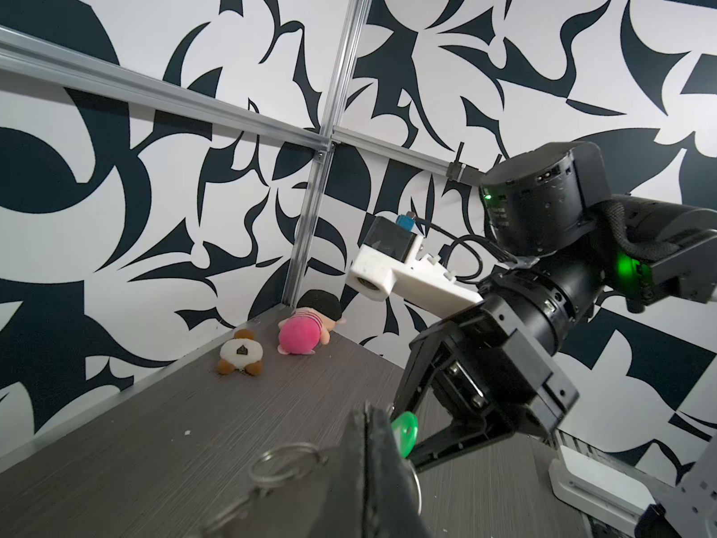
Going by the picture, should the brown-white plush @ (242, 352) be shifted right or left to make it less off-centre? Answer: right
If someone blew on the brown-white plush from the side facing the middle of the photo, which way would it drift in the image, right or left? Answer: left
